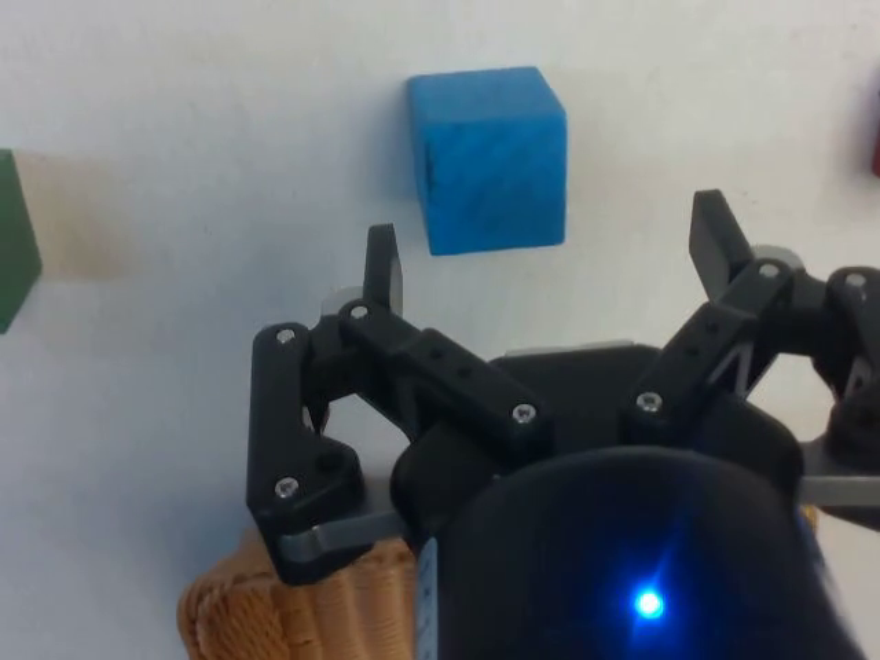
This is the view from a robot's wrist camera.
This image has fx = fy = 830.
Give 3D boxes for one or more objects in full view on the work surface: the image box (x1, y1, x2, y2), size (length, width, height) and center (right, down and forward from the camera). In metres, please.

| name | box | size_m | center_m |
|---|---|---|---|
| blue cube | [408, 67, 566, 254] | [0.049, 0.047, 0.055] | [0.015, -0.062, 0.300] |

